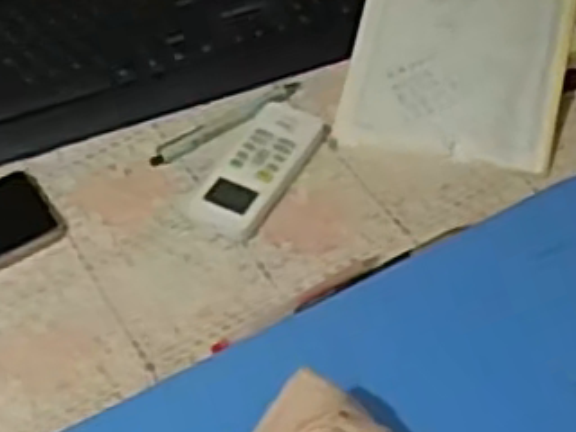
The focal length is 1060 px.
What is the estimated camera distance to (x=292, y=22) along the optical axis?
0.932 m

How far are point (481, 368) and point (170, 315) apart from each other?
22.8cm

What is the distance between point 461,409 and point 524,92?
0.277 metres

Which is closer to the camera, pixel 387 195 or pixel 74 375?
pixel 74 375

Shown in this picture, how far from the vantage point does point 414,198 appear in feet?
2.693

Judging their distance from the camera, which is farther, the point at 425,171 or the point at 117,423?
the point at 425,171

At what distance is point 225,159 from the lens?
33.26 inches

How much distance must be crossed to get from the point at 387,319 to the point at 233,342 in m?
0.111

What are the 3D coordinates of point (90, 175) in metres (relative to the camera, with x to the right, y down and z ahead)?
(-0.154, -0.032, 0.857)

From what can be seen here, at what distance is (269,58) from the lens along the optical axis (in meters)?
0.919

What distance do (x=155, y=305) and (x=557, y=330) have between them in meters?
0.291

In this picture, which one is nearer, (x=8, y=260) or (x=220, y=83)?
(x=8, y=260)

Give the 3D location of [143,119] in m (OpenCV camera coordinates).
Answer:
(-0.121, -0.081, 0.910)

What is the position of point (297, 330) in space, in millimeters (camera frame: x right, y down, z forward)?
(8, 81, 751)

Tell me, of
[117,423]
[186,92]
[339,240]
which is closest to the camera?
[117,423]

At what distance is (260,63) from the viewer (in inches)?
36.23

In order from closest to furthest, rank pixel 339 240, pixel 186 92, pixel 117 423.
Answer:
1. pixel 117 423
2. pixel 339 240
3. pixel 186 92

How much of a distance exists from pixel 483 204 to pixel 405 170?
0.228ft

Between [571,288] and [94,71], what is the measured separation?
441 mm

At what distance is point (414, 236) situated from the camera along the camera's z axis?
0.799 metres

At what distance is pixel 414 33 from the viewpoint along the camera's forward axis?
895 millimetres

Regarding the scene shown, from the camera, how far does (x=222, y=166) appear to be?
84.1 cm

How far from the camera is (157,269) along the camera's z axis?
2.644 feet
